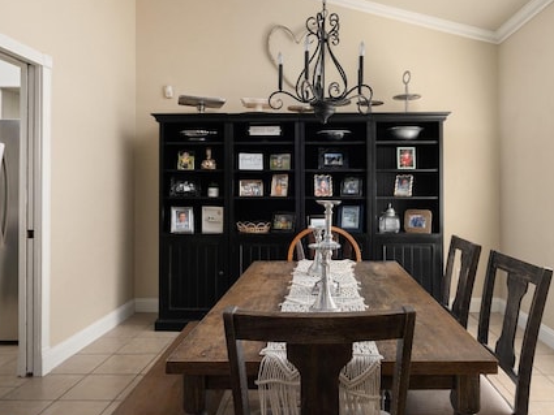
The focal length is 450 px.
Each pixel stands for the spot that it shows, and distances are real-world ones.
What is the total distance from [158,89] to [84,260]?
6.22ft

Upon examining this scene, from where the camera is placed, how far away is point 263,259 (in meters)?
4.20

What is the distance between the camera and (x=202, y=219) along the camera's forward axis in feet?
14.3

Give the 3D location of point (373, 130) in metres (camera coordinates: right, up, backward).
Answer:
(0.90, 0.71, -4.04)

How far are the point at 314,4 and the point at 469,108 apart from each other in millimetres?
1928

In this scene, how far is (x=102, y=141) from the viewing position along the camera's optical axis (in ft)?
13.3

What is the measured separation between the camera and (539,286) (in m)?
1.58

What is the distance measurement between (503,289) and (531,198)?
3.67 feet

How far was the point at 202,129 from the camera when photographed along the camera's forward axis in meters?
4.34

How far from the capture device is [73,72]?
3561 mm

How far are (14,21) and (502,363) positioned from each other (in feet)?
10.9

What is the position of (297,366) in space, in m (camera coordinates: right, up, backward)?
(0.05, -0.39, -1.13)

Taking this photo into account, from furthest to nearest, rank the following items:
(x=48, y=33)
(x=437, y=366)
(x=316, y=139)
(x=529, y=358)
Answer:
(x=316, y=139), (x=48, y=33), (x=529, y=358), (x=437, y=366)

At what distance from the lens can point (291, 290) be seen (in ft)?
7.20

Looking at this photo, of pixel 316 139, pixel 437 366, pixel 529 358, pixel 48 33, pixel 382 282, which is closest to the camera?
pixel 437 366

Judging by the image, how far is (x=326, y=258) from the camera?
1.83 metres

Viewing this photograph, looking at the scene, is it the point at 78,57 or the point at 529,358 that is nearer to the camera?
the point at 529,358

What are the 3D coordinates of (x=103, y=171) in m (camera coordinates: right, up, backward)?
(-1.52, 0.33, -4.08)

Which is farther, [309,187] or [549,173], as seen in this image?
[309,187]

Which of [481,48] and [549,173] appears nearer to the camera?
[549,173]

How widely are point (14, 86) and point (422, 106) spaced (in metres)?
3.83

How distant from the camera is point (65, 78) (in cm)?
346

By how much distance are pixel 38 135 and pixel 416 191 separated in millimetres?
3301
